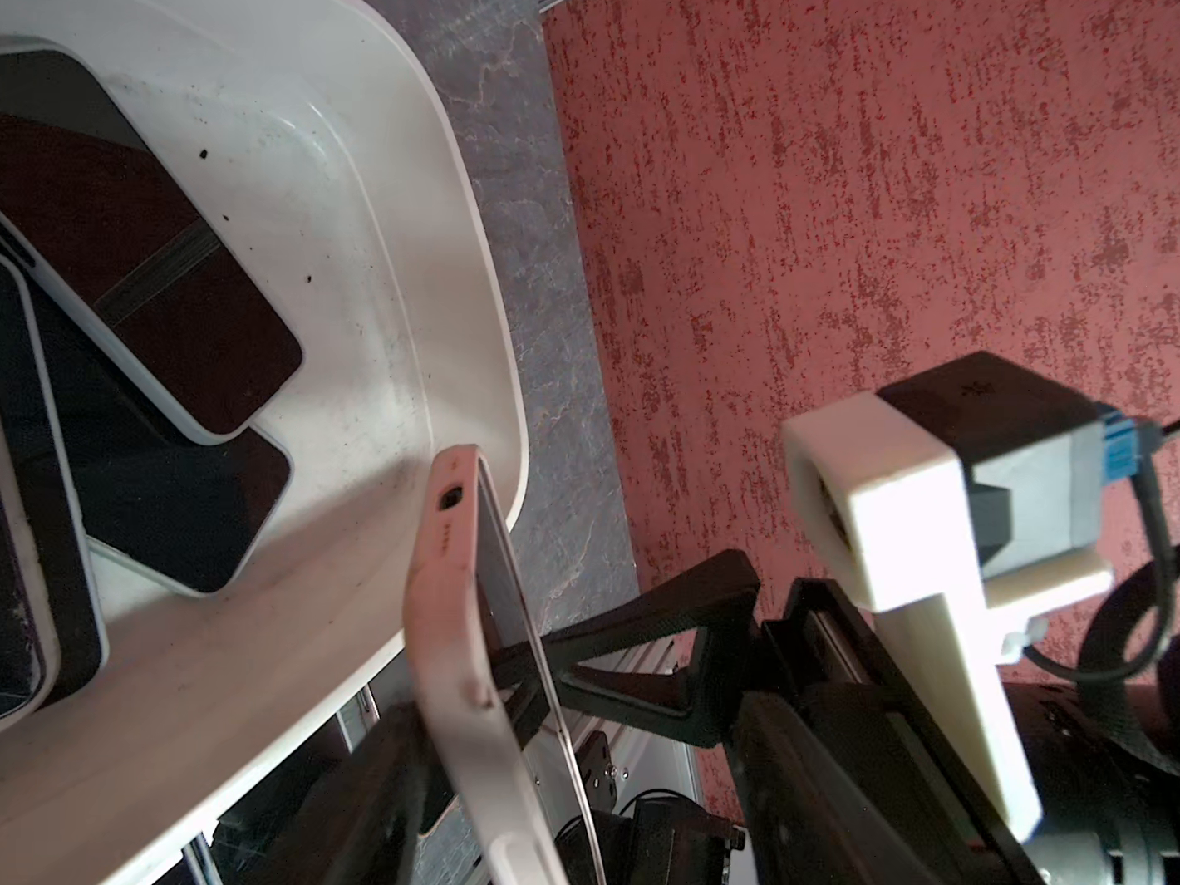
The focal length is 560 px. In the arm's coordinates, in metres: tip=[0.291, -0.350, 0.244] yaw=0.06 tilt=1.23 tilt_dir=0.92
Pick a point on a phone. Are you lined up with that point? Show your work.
Phone: pixel (458, 605)
Spot straight below the gripper: (53, 669)
Offset right in the picture ≈ -0.021 m (measured parallel to the ground, though from here the point appears right of the landing spot)
Offset up in the picture ≈ 0.018 m
Picture right, in the arm's axes = (cos(yaw), sin(yaw)) = (cos(0.06), sin(0.06)) = (0.998, 0.060)
Picture up, in the arm's axes = (-sin(yaw), cos(yaw)) = (-0.060, 0.998)
Move = offset right × picture right + offset up × picture up = -0.021 × (0.998, 0.060) + 0.018 × (-0.060, 0.998) = (-0.022, 0.017) m
Target = tip + move = (0.291, -0.350) + (-0.022, 0.017) = (0.269, -0.333) m
Length of the move = √((-0.022)² + 0.017²) = 0.028 m
Lined up (within 0.02 m)? 0.028 ≥ 0.02, so no
